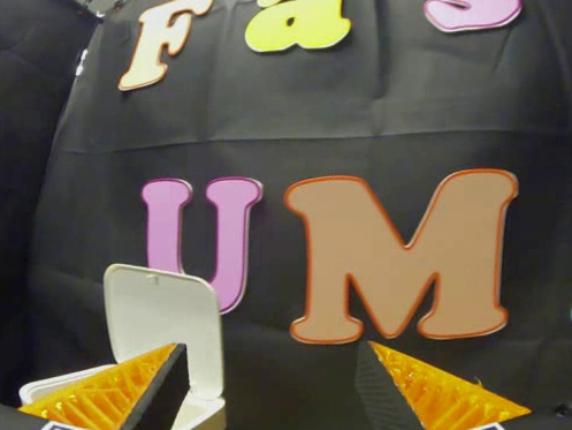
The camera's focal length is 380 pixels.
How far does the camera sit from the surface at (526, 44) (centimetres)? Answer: About 52.0 centimetres.
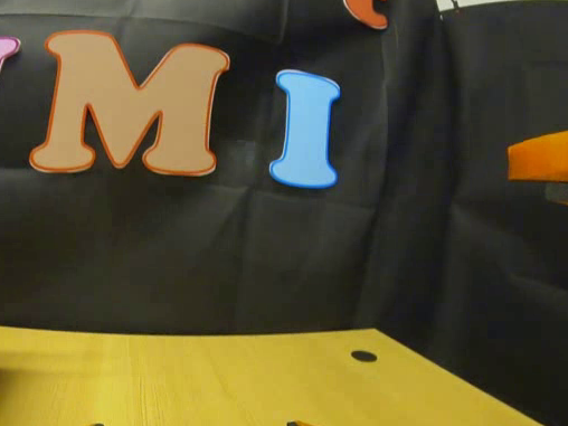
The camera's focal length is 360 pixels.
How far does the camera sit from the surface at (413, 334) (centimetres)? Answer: About 74.4 centimetres.
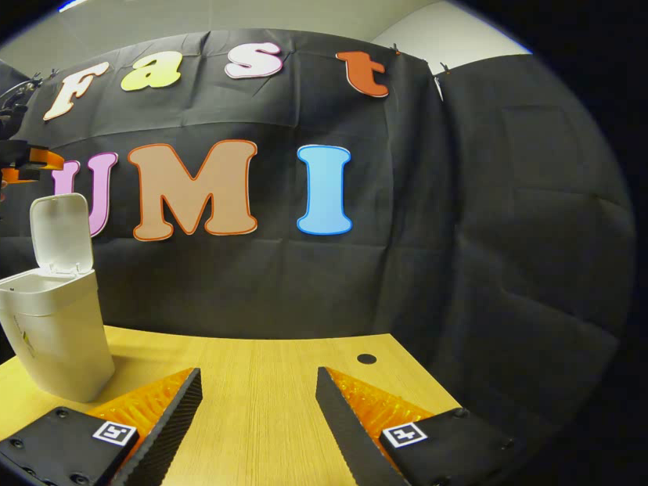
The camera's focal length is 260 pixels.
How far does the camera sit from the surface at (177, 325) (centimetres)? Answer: About 67.9 centimetres.
